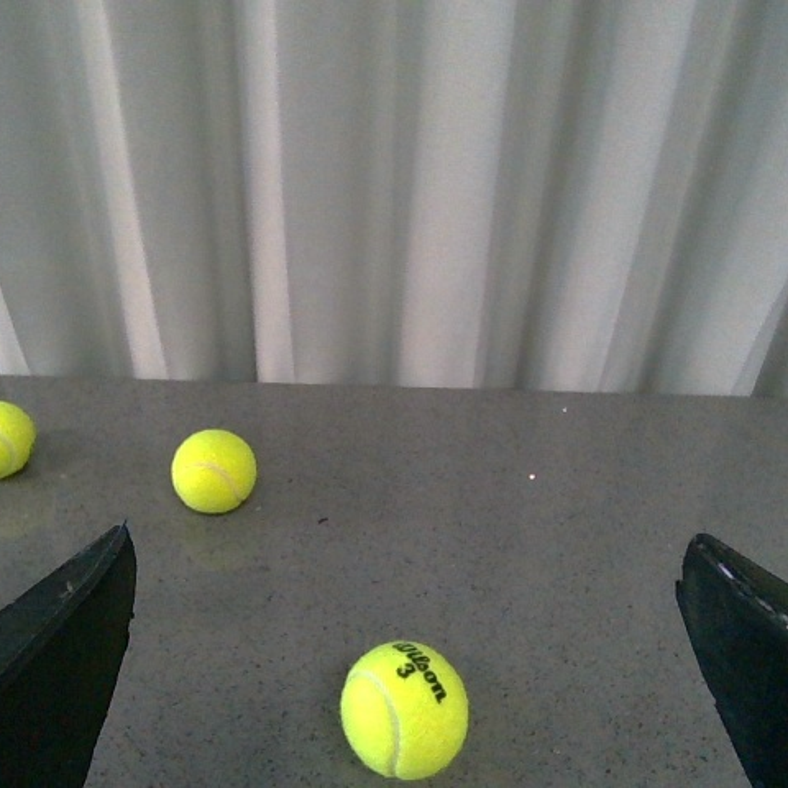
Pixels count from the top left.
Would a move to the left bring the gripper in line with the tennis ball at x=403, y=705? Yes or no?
No.
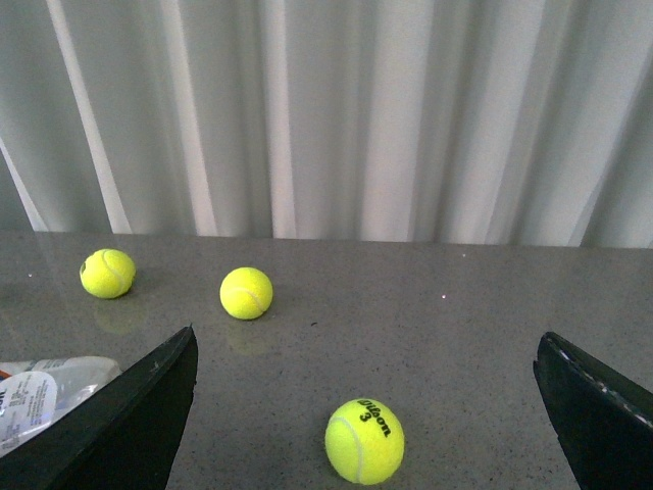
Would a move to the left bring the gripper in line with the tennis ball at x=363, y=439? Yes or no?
No.
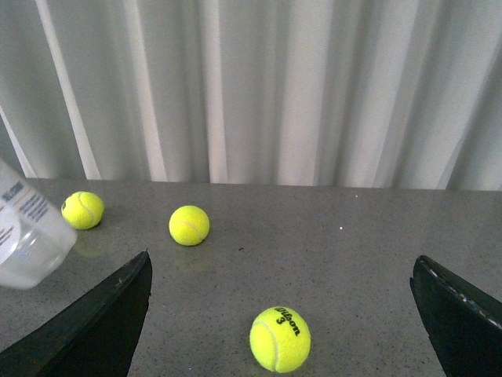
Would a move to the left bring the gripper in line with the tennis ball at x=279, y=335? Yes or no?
No.
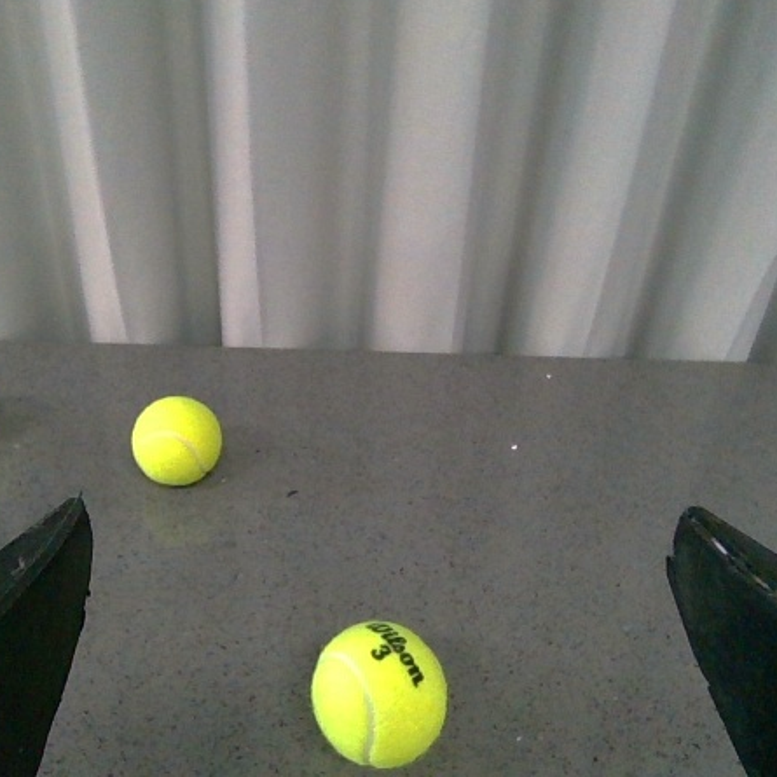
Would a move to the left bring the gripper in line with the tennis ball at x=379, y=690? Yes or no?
No.
